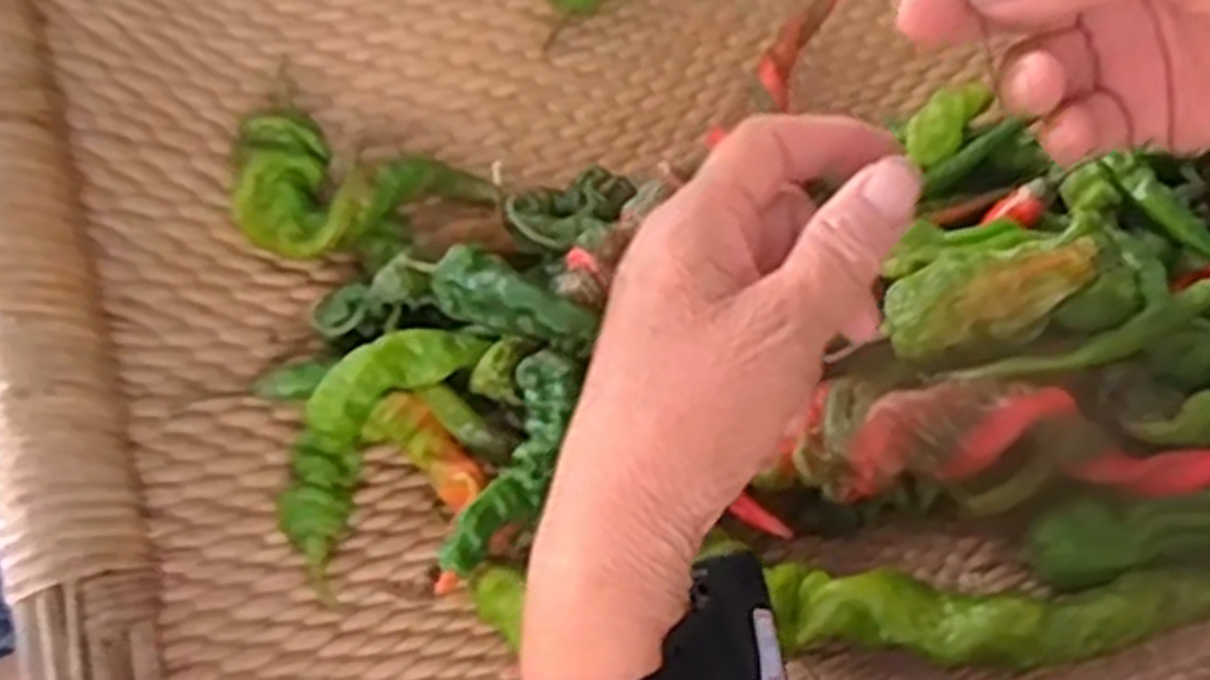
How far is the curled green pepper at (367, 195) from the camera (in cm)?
46.3
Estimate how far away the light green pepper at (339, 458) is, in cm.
41.2
